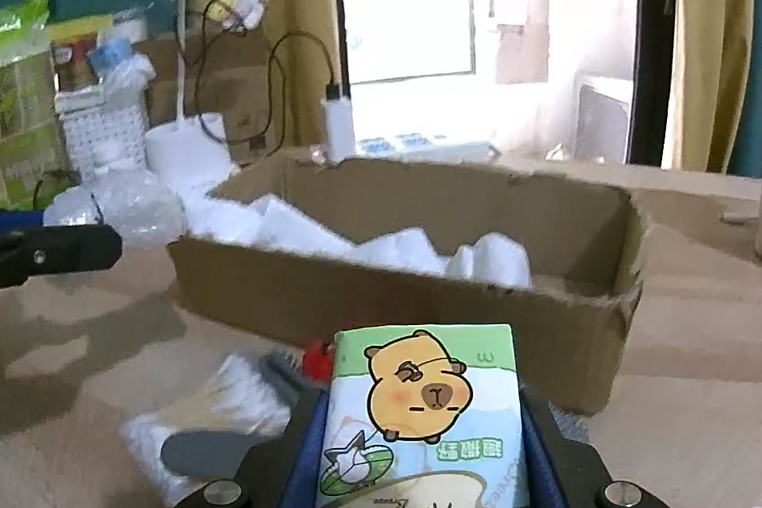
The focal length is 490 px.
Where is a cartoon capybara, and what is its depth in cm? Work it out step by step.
Position in the image: (420, 390)
Edges: (371, 389), (469, 384)
Apparent span = sqrt((469 - 371)**2 + (389 - 384)**2) = 98 px
Physical span ~ 2.3 cm
Depth = focal length * physical span / apparent span = 490 * 2.3 / 98 = 11.5 cm
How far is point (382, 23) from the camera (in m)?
2.212
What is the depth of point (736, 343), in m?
0.247
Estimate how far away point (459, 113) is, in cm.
249.1
